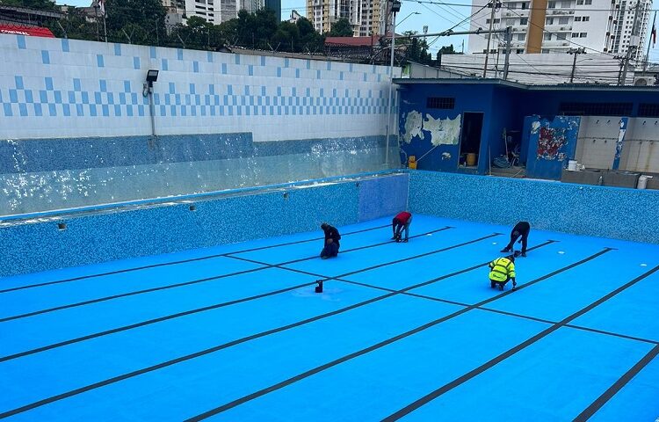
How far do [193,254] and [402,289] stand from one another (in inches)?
187

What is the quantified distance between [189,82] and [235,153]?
2120 millimetres

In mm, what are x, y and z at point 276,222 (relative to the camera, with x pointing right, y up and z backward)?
(-1377, -307, -12750)

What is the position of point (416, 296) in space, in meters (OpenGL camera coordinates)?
(1.50, -1.49, -8.55)

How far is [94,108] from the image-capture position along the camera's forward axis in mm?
10266

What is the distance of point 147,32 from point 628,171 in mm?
31907

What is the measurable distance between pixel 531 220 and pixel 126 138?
11.2 metres

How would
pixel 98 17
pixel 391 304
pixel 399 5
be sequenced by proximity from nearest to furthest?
pixel 391 304 → pixel 399 5 → pixel 98 17

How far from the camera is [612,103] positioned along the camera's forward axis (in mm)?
15961

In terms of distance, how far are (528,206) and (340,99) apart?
21.4 feet

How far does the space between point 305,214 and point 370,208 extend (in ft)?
8.56

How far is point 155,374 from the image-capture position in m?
5.65

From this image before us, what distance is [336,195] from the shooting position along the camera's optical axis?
14023mm

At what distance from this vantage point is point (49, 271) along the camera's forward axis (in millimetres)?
9188

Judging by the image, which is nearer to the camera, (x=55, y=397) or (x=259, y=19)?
(x=55, y=397)

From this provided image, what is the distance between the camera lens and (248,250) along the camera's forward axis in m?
11.4

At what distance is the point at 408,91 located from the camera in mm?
17156

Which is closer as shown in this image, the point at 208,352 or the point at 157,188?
the point at 208,352

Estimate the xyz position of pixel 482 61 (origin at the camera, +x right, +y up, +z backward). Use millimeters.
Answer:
(12888, 12592, -41375)

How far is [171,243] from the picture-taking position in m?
10.9

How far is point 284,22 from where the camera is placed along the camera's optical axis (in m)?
44.6

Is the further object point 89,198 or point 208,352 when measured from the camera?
point 89,198

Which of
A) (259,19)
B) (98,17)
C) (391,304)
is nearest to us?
(391,304)
